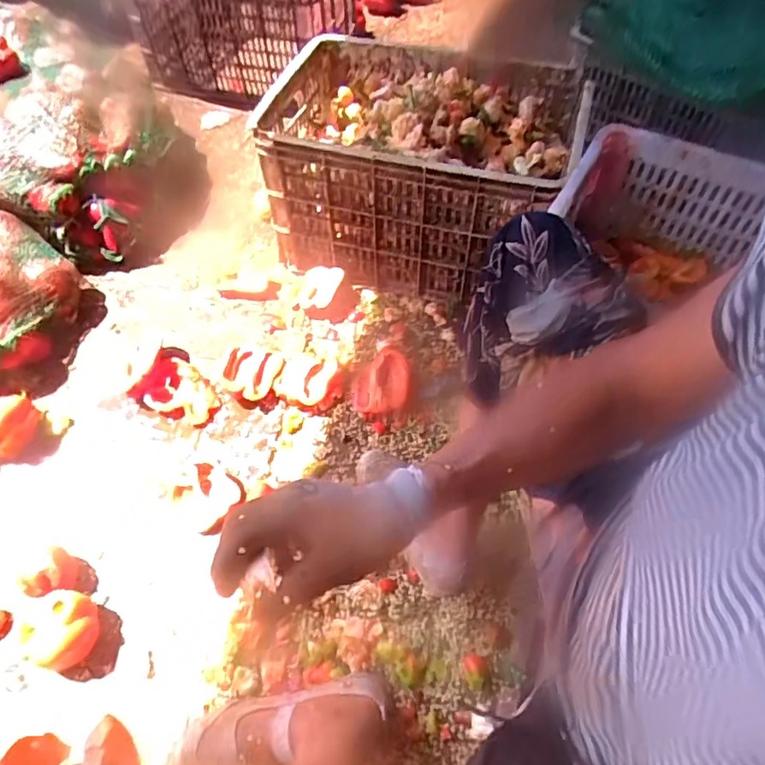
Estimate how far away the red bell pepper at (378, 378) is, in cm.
92.7
